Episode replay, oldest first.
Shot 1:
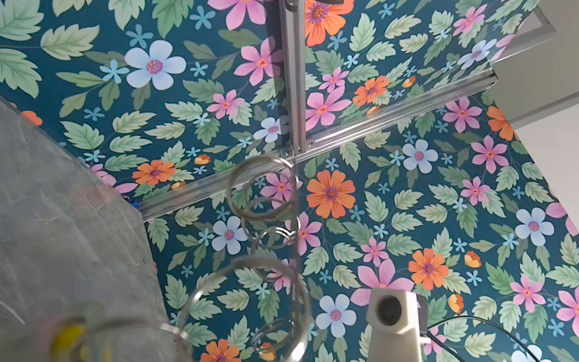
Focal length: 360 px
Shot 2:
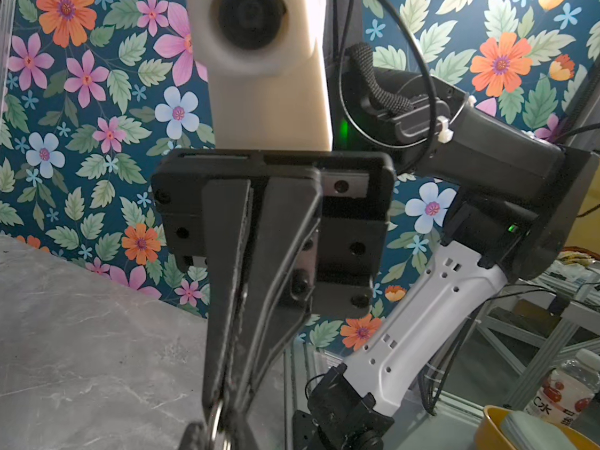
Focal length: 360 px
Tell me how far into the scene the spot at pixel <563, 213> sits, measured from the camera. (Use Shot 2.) Estimated at 0.399 metres.
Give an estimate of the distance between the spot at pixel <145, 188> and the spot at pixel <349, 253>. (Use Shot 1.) They're about 0.480 metres apart.
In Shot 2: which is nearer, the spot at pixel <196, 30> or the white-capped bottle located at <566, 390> The spot at pixel <196, 30> is nearer the lens.
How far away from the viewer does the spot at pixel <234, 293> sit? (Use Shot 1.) The depth is 0.787 metres.
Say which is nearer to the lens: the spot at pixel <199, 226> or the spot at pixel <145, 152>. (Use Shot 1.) The spot at pixel <145, 152> is closest.
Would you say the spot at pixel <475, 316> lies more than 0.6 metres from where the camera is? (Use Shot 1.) yep
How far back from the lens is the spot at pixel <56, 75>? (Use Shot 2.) 0.626 metres, roughly.
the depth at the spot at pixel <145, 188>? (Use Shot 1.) 0.806 metres or so.
